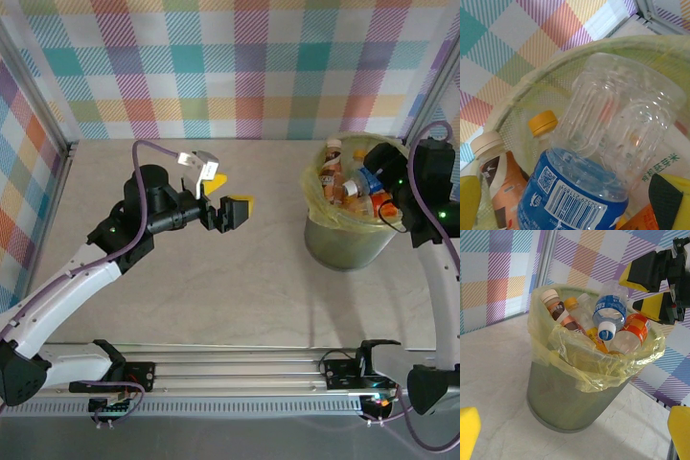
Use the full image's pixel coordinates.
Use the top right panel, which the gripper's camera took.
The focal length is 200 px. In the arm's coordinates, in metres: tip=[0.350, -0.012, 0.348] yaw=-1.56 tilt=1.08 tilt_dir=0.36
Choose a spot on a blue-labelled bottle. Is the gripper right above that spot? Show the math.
Blue-labelled bottle: at (579, 200)
Spot straight below the gripper: (594, 192)
Gap right in the picture ≈ -0.008 m
Gap up in the picture ≈ -0.005 m
Picture right, in the arm's axes = (cos(yaw), sin(yaw)) = (cos(-1.56), sin(-1.56)) = (0.011, -1.000)
Picture up, in the arm's axes = (-sin(yaw), cos(yaw)) = (1.000, 0.011)
Move = gap right · picture right + gap up · picture up = -0.008 · (0.011, -1.000) + (-0.005) · (1.000, 0.011) = (-0.005, 0.008) m
Goal = tip + move = (0.350, -0.012) + (-0.005, 0.008) = (0.345, -0.004) m
Distance to move = √((-0.005)² + 0.008²) = 0.009 m
Lined up (within 0.02 m)? 0.009 < 0.02, so yes
